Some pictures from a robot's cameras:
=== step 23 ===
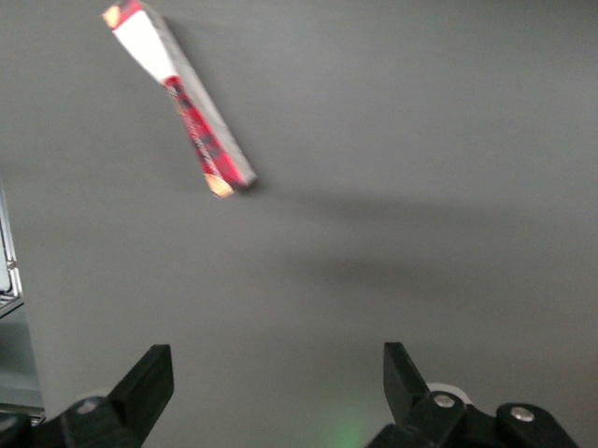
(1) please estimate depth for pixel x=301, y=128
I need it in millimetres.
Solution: 486 millimetres
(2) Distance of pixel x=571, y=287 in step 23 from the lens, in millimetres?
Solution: 521 millimetres
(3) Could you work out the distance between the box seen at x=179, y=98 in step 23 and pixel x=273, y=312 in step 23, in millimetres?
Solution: 343 millimetres
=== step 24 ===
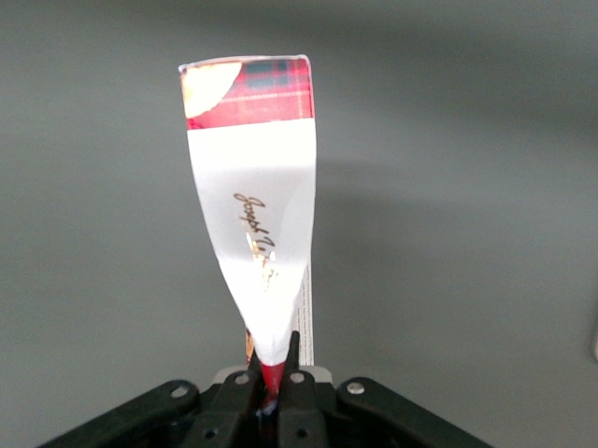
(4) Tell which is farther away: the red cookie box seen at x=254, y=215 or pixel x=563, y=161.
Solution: pixel x=563, y=161
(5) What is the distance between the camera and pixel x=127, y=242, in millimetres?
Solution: 471 millimetres
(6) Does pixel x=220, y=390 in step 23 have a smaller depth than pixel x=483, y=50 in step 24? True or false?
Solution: false
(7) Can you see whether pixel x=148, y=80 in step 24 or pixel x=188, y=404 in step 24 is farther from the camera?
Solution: pixel x=148, y=80 in step 24
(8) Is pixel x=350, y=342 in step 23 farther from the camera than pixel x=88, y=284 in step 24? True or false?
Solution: true
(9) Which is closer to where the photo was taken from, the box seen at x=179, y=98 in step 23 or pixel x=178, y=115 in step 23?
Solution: the box seen at x=179, y=98 in step 23
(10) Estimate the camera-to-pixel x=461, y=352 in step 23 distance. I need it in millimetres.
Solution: 572 millimetres
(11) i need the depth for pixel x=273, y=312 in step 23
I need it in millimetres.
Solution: 581 millimetres
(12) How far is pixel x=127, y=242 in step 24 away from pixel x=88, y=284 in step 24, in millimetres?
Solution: 85 millimetres
